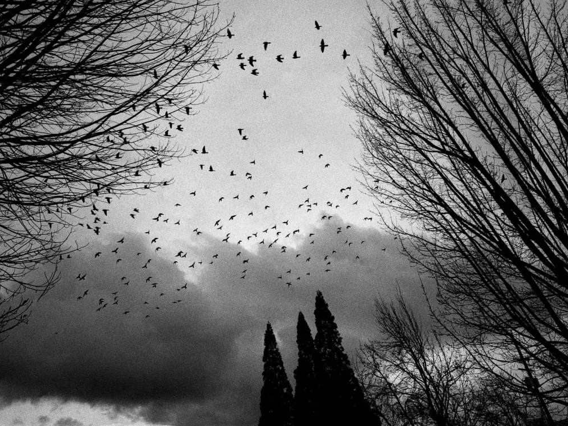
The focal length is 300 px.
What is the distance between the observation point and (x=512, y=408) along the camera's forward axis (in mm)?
4675

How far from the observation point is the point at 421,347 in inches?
428

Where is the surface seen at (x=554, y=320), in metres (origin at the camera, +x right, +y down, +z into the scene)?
(2.45, 0.97, 2.75)

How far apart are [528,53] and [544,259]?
2126 mm

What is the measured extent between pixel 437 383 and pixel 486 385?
20.4 feet

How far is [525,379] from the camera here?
3.81 metres

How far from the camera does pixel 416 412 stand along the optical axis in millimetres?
10055

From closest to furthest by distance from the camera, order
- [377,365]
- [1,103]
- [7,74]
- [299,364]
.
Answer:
[7,74] < [1,103] < [377,365] < [299,364]

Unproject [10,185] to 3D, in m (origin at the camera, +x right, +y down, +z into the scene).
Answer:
(-2.73, -0.28, 2.99)

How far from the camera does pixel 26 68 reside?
2.45 metres

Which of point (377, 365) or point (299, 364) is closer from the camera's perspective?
point (377, 365)

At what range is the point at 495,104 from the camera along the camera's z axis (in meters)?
3.11

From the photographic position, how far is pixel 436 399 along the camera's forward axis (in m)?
10.0

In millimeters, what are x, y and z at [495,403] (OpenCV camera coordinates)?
(3123, 2819, 4473)

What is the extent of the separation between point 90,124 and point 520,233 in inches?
152

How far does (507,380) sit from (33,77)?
231 inches

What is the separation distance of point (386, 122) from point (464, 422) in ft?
36.0

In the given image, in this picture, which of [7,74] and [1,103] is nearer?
[7,74]

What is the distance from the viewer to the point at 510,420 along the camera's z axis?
20.7 ft

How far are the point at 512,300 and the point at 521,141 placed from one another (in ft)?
5.74

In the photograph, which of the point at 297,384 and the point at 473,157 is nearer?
the point at 473,157

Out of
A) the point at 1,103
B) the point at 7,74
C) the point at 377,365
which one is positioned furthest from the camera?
the point at 377,365

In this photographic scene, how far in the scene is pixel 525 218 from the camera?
2.62 meters
